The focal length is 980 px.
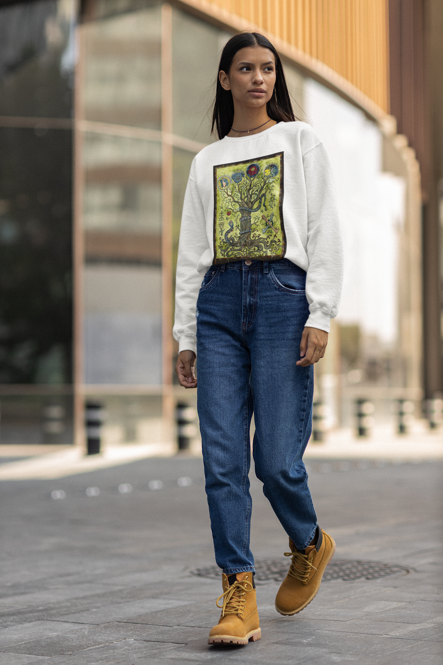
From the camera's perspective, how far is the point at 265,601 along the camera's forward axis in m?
3.95

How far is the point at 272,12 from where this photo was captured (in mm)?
18953

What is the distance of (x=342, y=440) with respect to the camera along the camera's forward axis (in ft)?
61.9

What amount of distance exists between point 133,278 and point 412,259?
1486 cm

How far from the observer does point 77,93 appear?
1599 cm

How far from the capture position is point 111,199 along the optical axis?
16188 millimetres

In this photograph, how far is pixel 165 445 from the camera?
16266mm

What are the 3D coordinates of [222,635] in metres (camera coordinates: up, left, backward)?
(-0.96, 0.00, -3.10)

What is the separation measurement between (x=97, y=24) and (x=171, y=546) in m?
12.6

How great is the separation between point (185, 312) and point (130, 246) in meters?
12.9

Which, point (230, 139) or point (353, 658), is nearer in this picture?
point (353, 658)

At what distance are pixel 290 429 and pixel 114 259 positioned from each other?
1313 centimetres

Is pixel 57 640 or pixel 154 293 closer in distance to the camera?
pixel 57 640

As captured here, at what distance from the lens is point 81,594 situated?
13.8 feet

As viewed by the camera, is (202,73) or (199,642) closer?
(199,642)

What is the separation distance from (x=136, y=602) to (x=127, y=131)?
13.3 meters

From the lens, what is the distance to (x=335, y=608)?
3.76 meters

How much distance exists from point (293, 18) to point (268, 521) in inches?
592

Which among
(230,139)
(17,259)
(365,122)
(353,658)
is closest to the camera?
(353,658)

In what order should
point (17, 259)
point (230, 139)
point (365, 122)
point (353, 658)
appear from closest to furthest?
point (353, 658)
point (230, 139)
point (17, 259)
point (365, 122)

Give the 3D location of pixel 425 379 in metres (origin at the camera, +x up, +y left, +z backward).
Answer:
(-1.55, -6.74, -32.38)

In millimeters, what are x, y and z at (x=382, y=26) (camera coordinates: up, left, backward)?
(7912, -4177, -25297)

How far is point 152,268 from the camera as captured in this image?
16453mm
